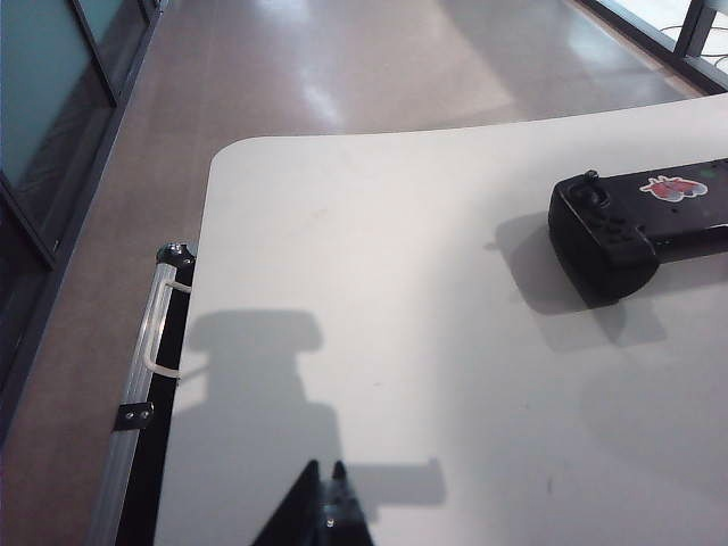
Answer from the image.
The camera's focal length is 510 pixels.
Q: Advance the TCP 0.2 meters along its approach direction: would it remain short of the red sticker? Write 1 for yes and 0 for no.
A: 1
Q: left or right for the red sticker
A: right
